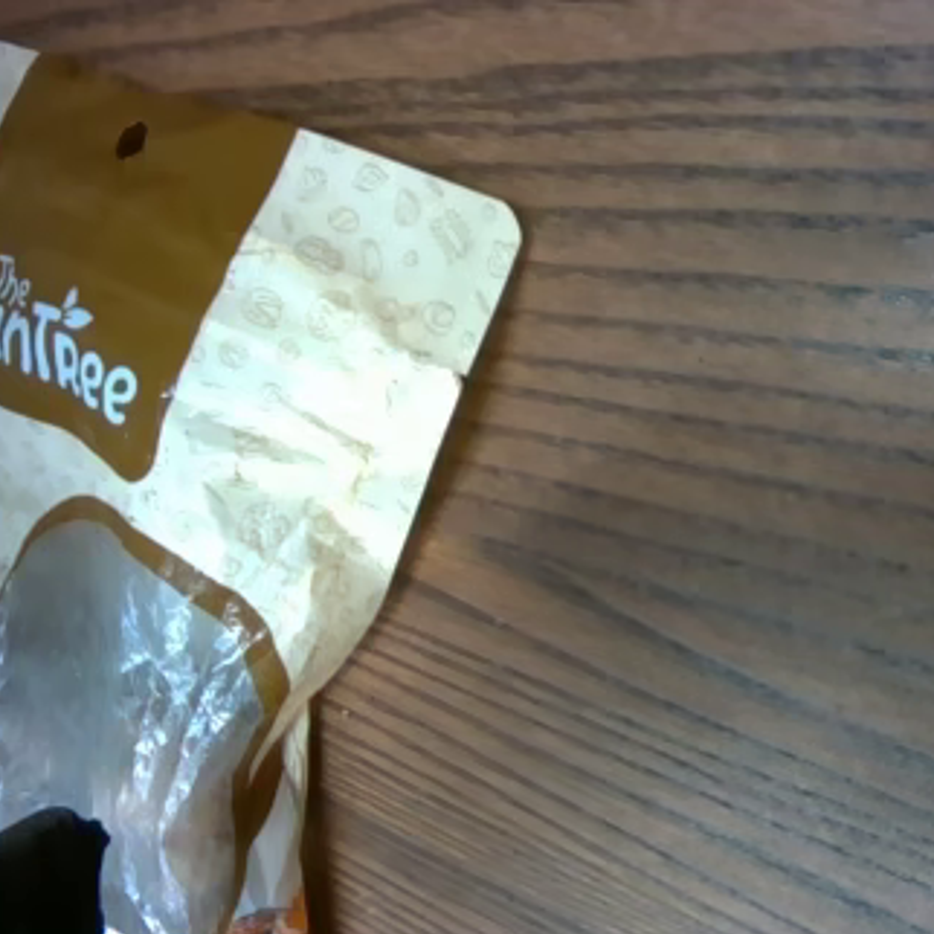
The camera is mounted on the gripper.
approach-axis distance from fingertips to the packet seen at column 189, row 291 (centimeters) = 8.4
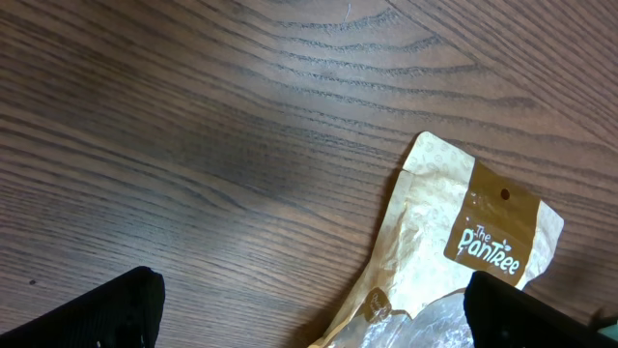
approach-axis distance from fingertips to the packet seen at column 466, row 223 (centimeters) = 9.1
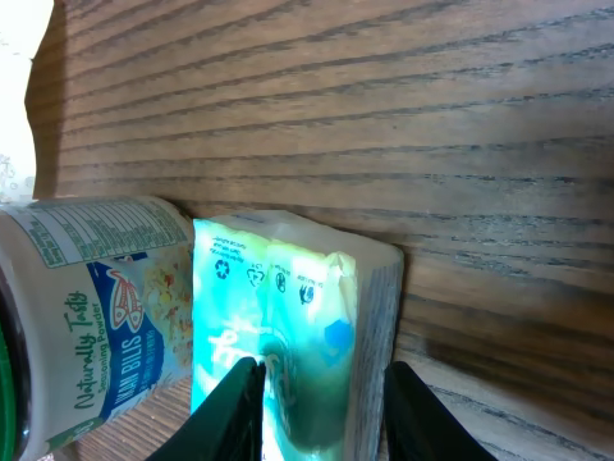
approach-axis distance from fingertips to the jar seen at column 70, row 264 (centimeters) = 1.2
